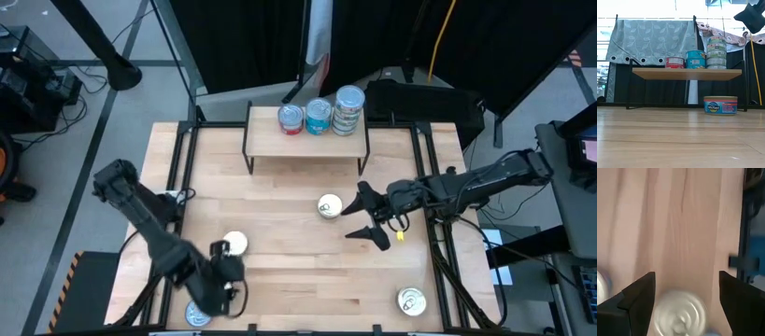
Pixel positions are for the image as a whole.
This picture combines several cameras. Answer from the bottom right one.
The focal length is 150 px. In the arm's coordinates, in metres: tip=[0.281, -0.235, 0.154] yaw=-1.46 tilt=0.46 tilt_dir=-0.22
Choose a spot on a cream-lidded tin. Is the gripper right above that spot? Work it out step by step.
Cream-lidded tin: pixel (680, 311)
Spot straight below the gripper: (662, 272)
Error right in the image ≈ 0.021 m
Error up in the image ≈ -0.055 m
Image right, in the arm's axes = (cos(yaw), sin(yaw)) = (cos(-1.46), sin(-1.46)) = (0.111, -0.994)
Image up, in the arm's axes = (-sin(yaw), cos(yaw)) = (0.994, 0.111)
Move = error right * image right + error up * image up = 0.021 * (0.111, -0.994) + (-0.055) * (0.994, 0.111) = (-0.052, -0.027) m
Target = tip + move = (0.281, -0.235) + (-0.052, -0.027) = (0.229, -0.262) m
Distance to move = sqrt((-0.052)^2 + (-0.027)^2) = 0.059 m
Lined up (within 0.02 m)? 0.059 >= 0.02, so no
